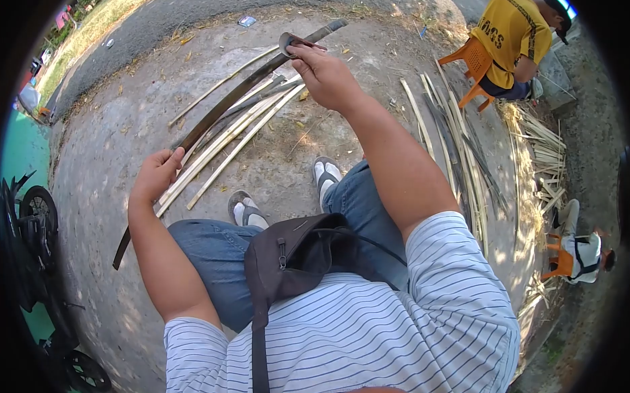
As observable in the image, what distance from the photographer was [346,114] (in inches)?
11.60

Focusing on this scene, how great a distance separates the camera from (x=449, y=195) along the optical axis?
0.867ft

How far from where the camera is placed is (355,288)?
0.921ft

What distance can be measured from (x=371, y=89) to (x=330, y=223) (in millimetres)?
763

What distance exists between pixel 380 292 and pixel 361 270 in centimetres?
9.5

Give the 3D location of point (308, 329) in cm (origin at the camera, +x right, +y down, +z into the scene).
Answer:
(-0.9, 18.0, 23.7)

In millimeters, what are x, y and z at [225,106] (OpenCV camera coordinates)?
(-153, -154, 306)

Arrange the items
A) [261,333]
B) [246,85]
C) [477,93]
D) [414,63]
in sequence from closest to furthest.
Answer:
1. [261,333]
2. [246,85]
3. [477,93]
4. [414,63]

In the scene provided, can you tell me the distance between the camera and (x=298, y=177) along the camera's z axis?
75.4cm

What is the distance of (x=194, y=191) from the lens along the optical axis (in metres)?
0.680

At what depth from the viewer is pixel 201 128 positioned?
0.984ft

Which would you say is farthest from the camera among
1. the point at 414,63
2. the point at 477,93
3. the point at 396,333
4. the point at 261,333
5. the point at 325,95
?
the point at 414,63

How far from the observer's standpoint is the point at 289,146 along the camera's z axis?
76.3cm

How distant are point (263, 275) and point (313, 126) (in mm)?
642

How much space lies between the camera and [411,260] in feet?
0.841

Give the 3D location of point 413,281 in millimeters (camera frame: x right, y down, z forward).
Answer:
(131, 113, 237)

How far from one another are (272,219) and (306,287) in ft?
1.504

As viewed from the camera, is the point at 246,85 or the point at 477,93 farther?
the point at 477,93

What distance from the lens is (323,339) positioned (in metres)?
0.211

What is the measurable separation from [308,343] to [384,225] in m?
0.233

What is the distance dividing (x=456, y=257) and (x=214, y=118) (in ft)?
1.365

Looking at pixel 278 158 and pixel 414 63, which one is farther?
pixel 414 63
